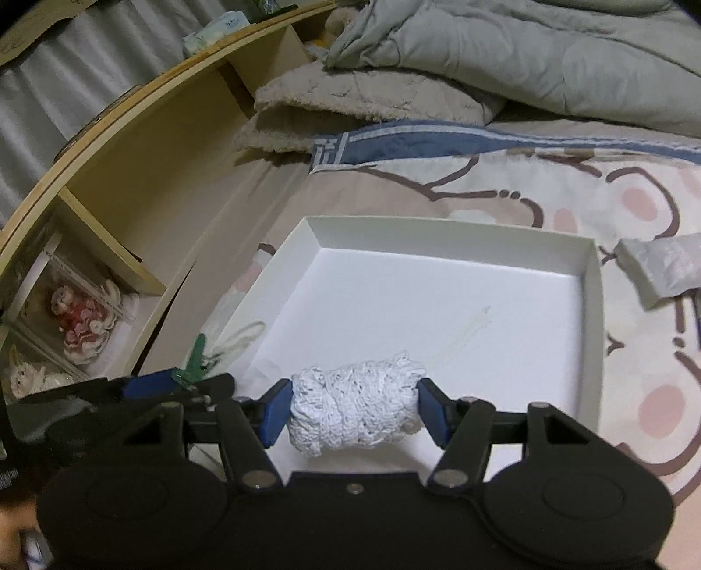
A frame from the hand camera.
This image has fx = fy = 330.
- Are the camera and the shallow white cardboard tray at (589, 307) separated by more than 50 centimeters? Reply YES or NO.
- NO
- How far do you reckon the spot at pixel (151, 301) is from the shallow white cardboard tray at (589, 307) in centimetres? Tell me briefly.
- Best guess: 59.7 centimeters.
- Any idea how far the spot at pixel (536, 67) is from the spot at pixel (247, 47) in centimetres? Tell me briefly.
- Looks like 76.7 centimeters.
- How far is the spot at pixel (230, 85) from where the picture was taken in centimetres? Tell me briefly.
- I'd estimate 76.6 centimeters.
